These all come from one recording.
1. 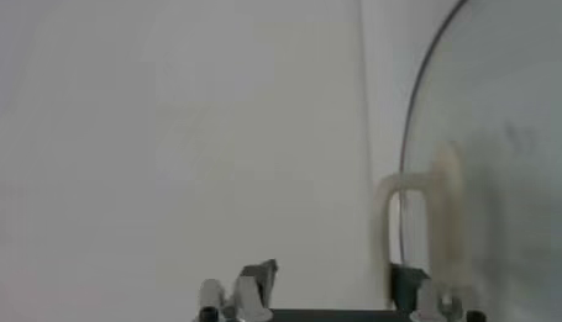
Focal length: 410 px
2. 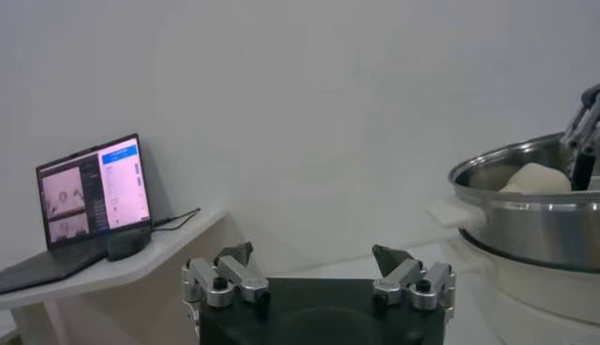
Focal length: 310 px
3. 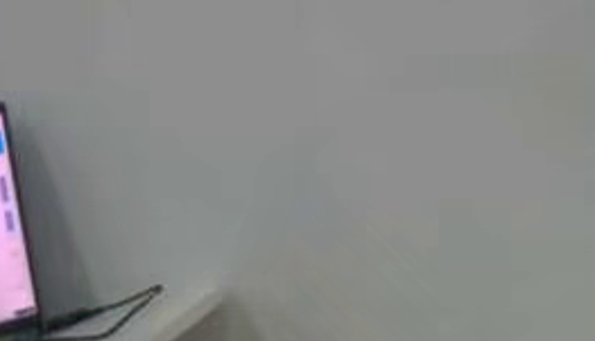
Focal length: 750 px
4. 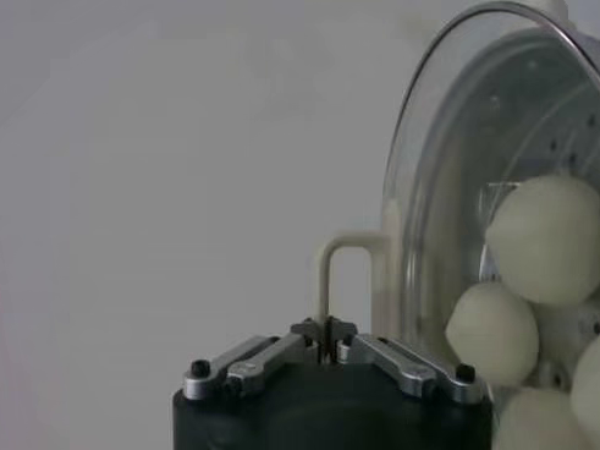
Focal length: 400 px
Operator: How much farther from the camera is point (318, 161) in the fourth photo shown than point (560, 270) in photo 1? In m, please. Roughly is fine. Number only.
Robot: 0.38
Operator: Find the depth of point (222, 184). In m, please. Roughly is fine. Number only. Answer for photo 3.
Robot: 0.82
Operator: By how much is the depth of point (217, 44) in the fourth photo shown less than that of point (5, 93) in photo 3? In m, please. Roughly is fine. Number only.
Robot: 0.34
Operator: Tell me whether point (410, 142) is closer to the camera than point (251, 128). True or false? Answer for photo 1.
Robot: True.
